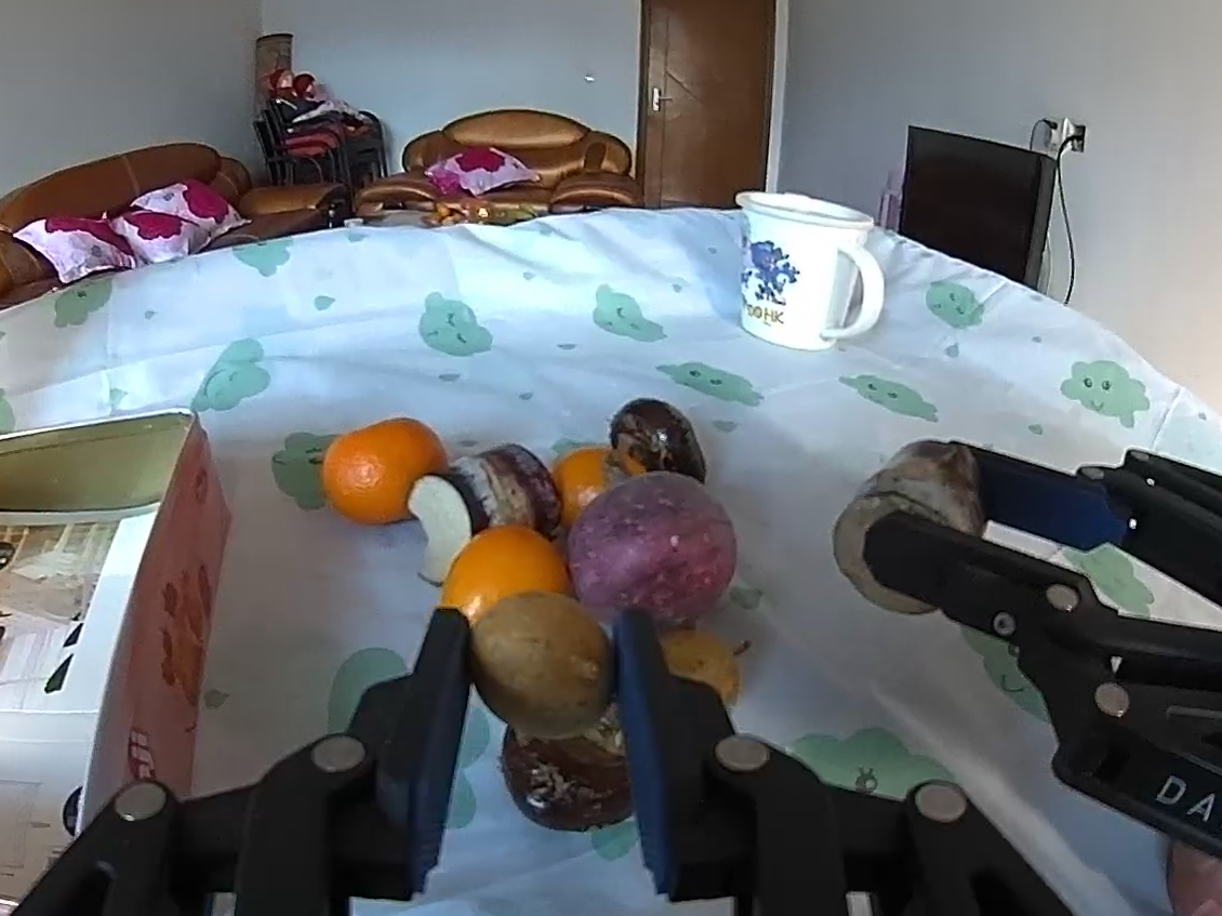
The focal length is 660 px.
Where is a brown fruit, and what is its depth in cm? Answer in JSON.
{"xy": [539, 651], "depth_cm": 10.6}
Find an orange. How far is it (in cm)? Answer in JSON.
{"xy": [371, 466], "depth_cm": 23.1}
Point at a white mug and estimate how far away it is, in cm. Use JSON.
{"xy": [804, 261], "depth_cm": 39.6}
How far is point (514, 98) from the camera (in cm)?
383.6
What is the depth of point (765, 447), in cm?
30.5
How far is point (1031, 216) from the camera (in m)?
1.12
